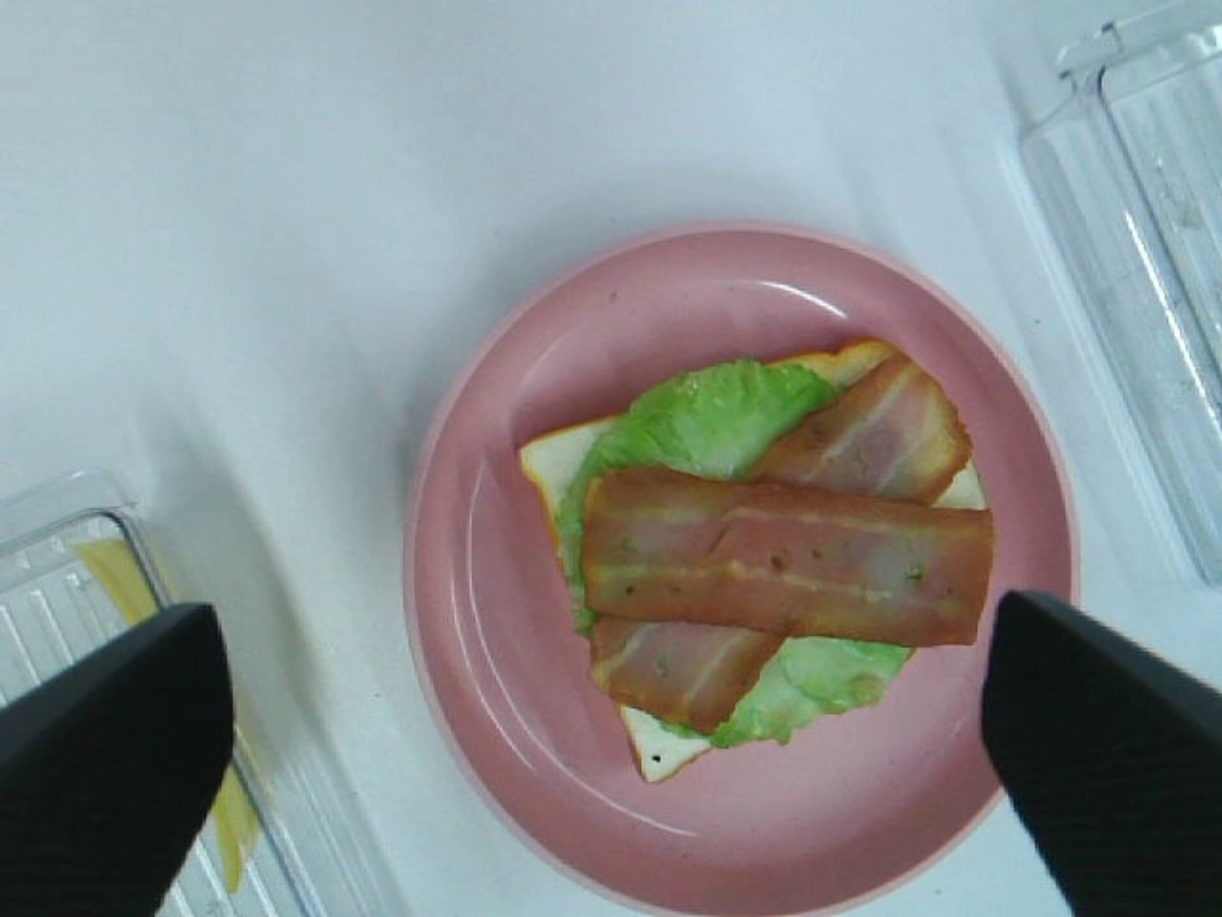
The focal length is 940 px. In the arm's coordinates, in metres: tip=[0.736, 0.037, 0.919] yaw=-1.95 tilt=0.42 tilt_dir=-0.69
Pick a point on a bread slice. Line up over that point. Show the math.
Bread slice: at (554, 457)
Spot straight below the gripper: (515, 534)
Gap right in the picture ≈ 0.009 m
Gap up in the picture ≈ 0.025 m
Picture right, in the arm's axes = (cos(yaw), sin(yaw)) = (cos(-1.95), sin(-1.95)) = (-0.370, -0.929)
Picture up, in the arm's axes = (-sin(yaw), cos(yaw)) = (0.929, -0.370)
Move = gap right * picture right + gap up * picture up = 0.009 * (-0.370, -0.929) + 0.025 * (0.929, -0.370) = (0.020, -0.018) m
Goal = tip + move = (0.736, 0.037) + (0.020, -0.018) = (0.756, 0.019) m
Distance to move = sqrt(0.020^2 + (-0.018)^2) = 0.027 m
Lined up already (within 0.02 m)? 0.027 >= 0.02, so no
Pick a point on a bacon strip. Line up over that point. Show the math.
Bacon strip: at (778, 558)
Spot straight below the gripper: (515, 534)
Gap right in the picture ≈ 0.076 m
Gap up in the picture ≈ -0.003 m
Picture right, in the arm's axes = (cos(yaw), sin(yaw)) = (cos(-1.95), sin(-1.95)) = (-0.370, -0.929)
Picture up, in the arm's axes = (-sin(yaw), cos(yaw)) = (0.929, -0.370)
Move = gap right * picture right + gap up * picture up = 0.076 * (-0.370, -0.929) + (-0.003) * (0.929, -0.370) = (-0.031, -0.069) m
Goal = tip + move = (0.736, 0.037) + (-0.031, -0.069) = (0.705, -0.032) m
Distance to move = sqrt((-0.031)^2 + (-0.069)^2) = 0.076 m
Lined up already (within 0.02 m)? 0.076 >= 0.02, so no
